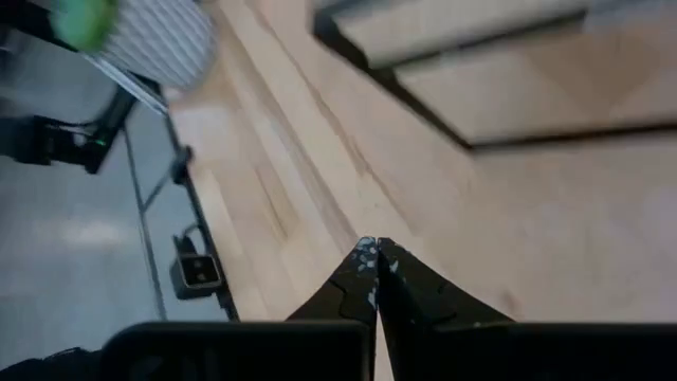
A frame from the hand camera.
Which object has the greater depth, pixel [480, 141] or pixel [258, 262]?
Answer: pixel [258, 262]
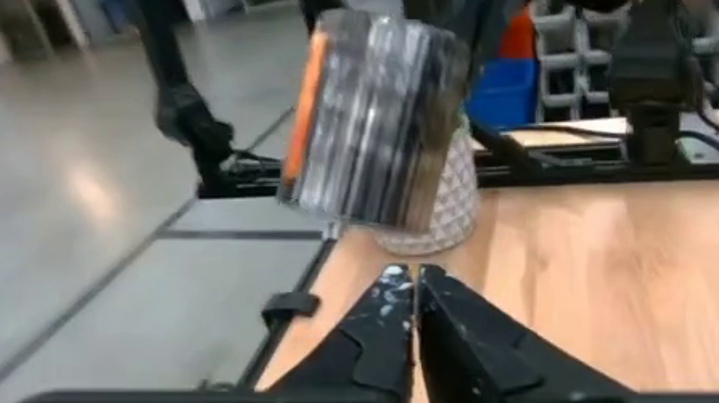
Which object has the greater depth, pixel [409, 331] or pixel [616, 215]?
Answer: pixel [616, 215]
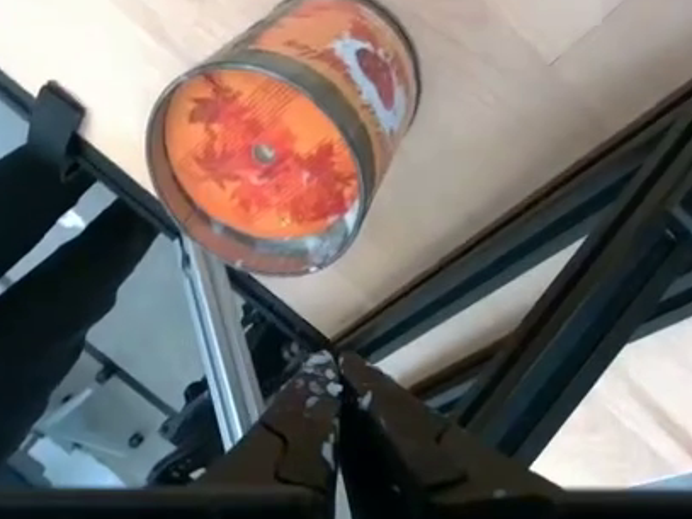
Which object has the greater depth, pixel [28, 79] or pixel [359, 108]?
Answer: pixel [28, 79]
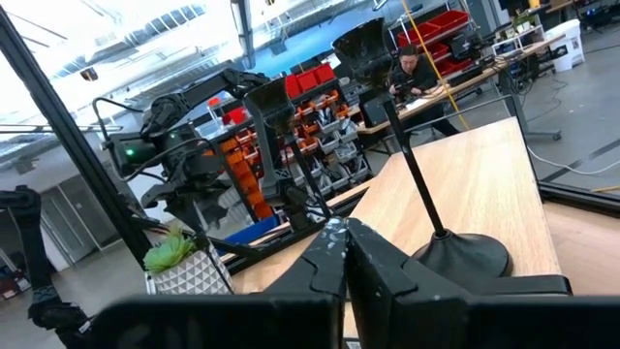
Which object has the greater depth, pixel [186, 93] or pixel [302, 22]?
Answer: pixel [302, 22]
